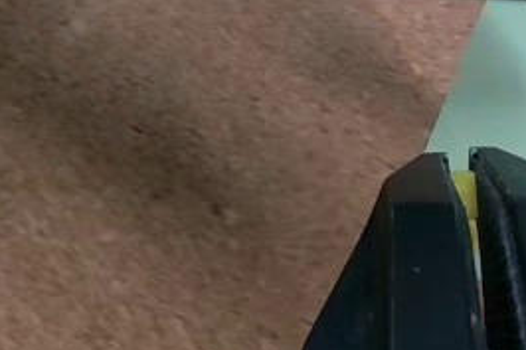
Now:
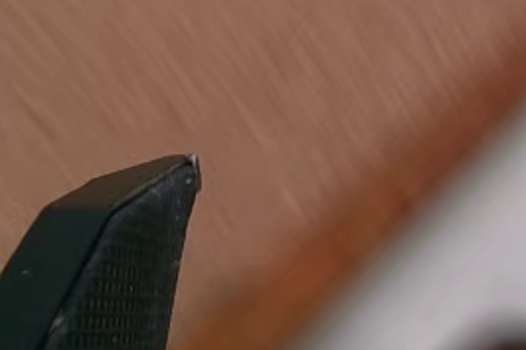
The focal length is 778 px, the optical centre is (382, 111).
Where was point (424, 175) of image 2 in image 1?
out of view
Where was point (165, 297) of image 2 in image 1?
on the gripper
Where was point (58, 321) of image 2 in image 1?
on the gripper
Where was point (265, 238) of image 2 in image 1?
out of view
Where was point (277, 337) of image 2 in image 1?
out of view
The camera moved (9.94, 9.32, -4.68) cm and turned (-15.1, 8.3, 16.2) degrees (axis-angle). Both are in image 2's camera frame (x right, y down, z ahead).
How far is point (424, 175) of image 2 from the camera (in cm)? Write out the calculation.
Same point in image 1: out of view, so can't triangulate
Depth by eye ~ 19.7 cm
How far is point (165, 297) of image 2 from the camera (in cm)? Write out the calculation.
Same point in image 1: it moves with the camera, so can't triangulate
Depth by eye ~ 9.3 cm
